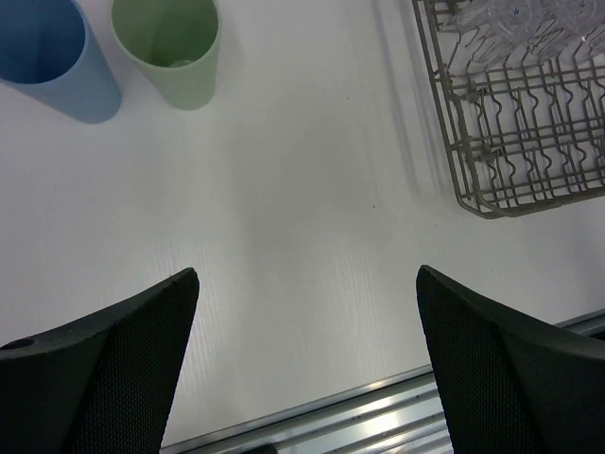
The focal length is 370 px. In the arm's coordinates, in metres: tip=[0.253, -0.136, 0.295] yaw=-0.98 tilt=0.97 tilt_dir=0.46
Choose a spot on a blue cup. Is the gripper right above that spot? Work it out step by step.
Blue cup: at (53, 61)
Going straight down, the gripper lands at: (262, 262)
Offset right in the image ≈ -0.211 m
Offset up in the image ≈ 0.201 m
Image right, in the arm's axes = (cos(yaw), sin(yaw)) = (cos(-0.98), sin(-0.98)) = (0.557, -0.830)
Image up, in the arm's axes = (-sin(yaw), cos(yaw)) = (0.830, 0.557)
Move = offset right * image right + offset up * image up = -0.211 * (0.557, -0.830) + 0.201 * (0.830, 0.557) = (0.049, 0.287) m
New position = tip + move = (0.253, -0.136) + (0.049, 0.287) = (0.302, 0.151) m
Distance to move = sqrt(0.049^2 + 0.287^2) = 0.291 m
Lined up (within 0.02 m)? 0.291 >= 0.02, so no
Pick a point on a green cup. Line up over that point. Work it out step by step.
Green cup: at (171, 37)
Going straight down, the gripper lands at: (262, 262)
Offset right in the image ≈ -0.098 m
Offset up in the image ≈ 0.232 m
Image right, in the arm's axes = (cos(yaw), sin(yaw)) = (cos(-0.98), sin(-0.98)) = (0.557, -0.830)
Image up, in the arm's axes = (-sin(yaw), cos(yaw)) = (0.830, 0.557)
Move = offset right * image right + offset up * image up = -0.098 * (0.557, -0.830) + 0.232 * (0.830, 0.557) = (0.138, 0.211) m
New position = tip + move = (0.253, -0.136) + (0.138, 0.211) = (0.391, 0.075) m
Distance to move = sqrt(0.138^2 + 0.211^2) = 0.252 m
Lined up already (within 0.02 m)? 0.252 >= 0.02, so no
